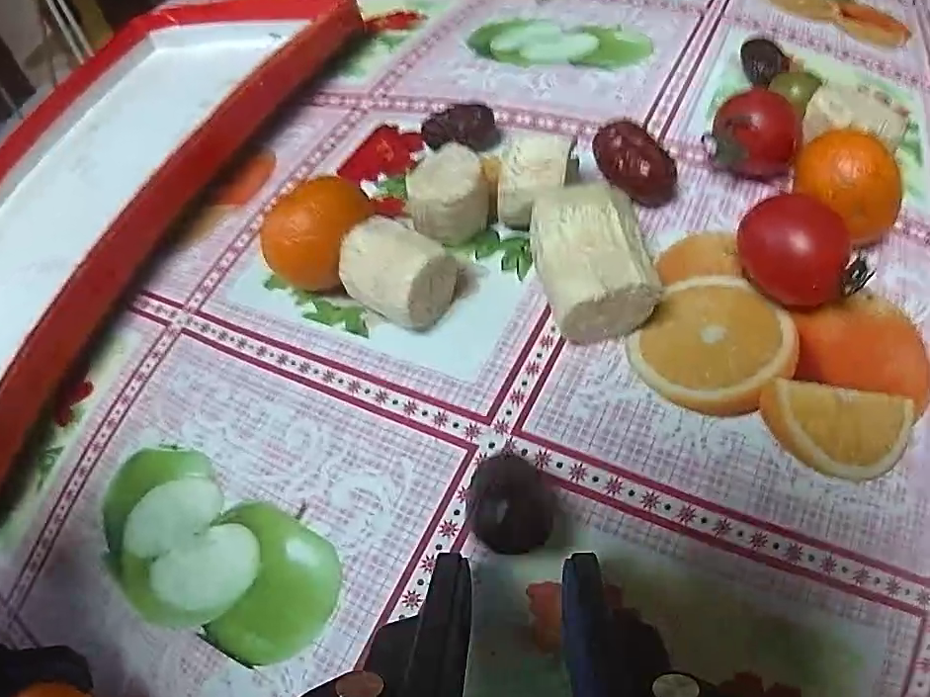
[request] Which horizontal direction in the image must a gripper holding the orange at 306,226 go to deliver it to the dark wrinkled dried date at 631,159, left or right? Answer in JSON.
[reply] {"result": "right"}
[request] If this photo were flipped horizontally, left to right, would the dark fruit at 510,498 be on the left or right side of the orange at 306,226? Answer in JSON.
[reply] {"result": "left"}
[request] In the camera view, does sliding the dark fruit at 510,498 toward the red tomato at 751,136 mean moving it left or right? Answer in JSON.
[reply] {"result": "right"}
